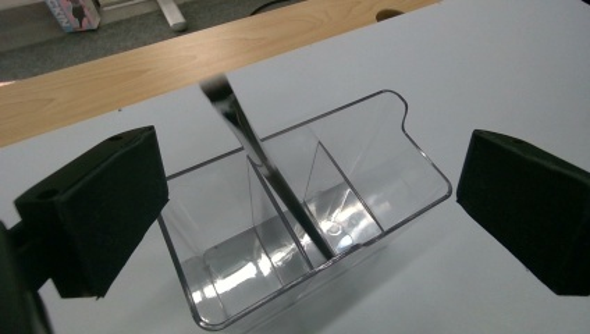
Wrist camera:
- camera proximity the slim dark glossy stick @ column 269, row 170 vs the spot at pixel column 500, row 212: spot at pixel column 500, row 212
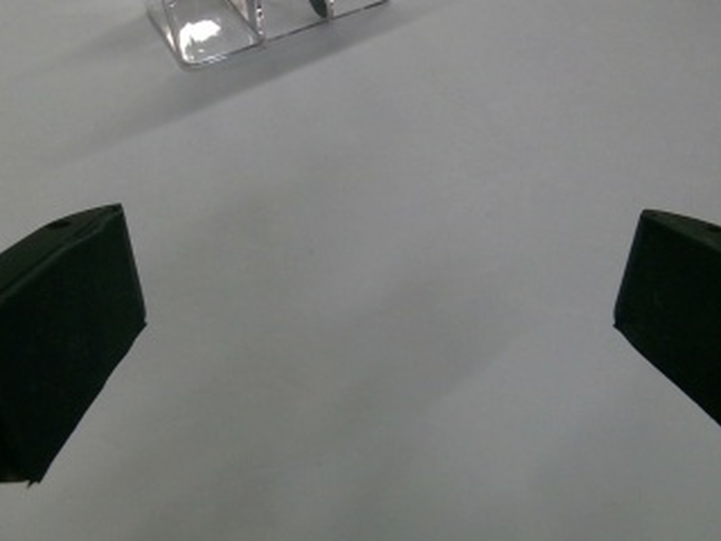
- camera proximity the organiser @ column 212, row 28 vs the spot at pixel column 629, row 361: spot at pixel column 629, row 361
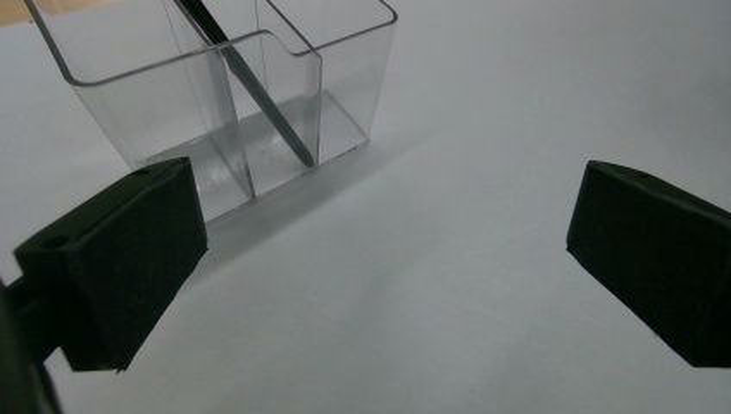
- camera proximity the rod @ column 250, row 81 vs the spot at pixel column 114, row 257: spot at pixel column 114, row 257
